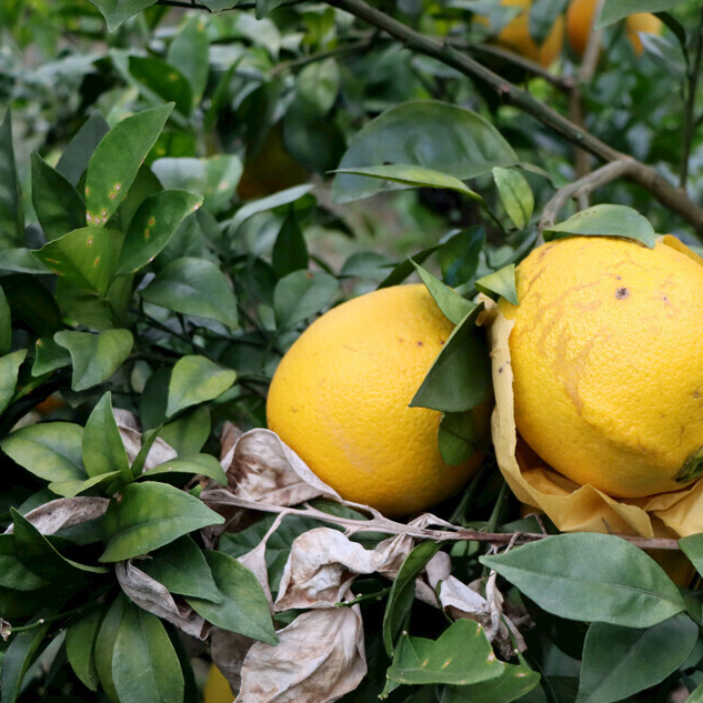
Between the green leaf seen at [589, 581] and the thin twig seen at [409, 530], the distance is 7.0 cm.
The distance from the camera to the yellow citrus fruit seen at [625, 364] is 34.5 cm.
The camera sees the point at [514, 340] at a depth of 37.0 cm.
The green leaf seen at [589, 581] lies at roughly 34.2 cm from the camera.
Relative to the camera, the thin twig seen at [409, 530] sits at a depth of 37.4 cm.
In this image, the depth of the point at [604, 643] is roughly 35.4 cm.
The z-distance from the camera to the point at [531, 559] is 34.1 cm.
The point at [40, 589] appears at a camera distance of 38.0 cm.
